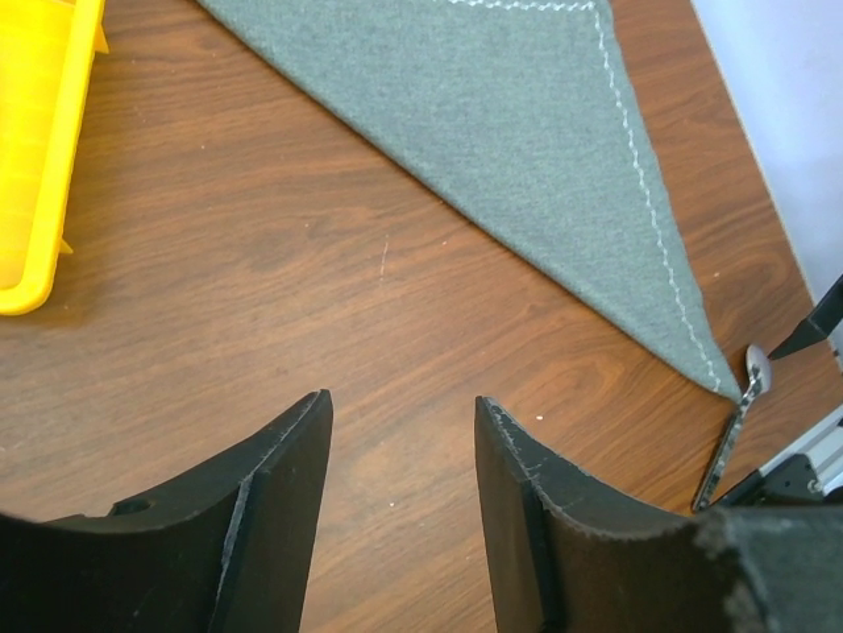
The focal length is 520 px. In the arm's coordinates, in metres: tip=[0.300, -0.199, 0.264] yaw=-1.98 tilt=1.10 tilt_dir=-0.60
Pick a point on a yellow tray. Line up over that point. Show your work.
Yellow tray: pixel (50, 38)
Going straight down, the gripper lands at: (292, 423)
Offset right in the image: about -0.182 m
Offset up in the image: about 0.258 m
Image right, in the arm's axes = (cos(yaw), sin(yaw)) = (cos(-1.98), sin(-1.98)) = (-0.398, -0.917)
Image up, in the arm's axes = (-sin(yaw), cos(yaw)) = (0.917, -0.398)
Move = offset right * image right + offset up * image up = -0.182 * (-0.398, -0.917) + 0.258 * (0.917, -0.398) = (0.309, 0.064) m
New position = tip + move = (0.300, -0.199) + (0.309, 0.064) = (0.609, -0.135) m
Distance to move = sqrt(0.309^2 + 0.064^2) = 0.316 m
Lined up before moving (within 0.02 m)? 0.316 >= 0.02, so no
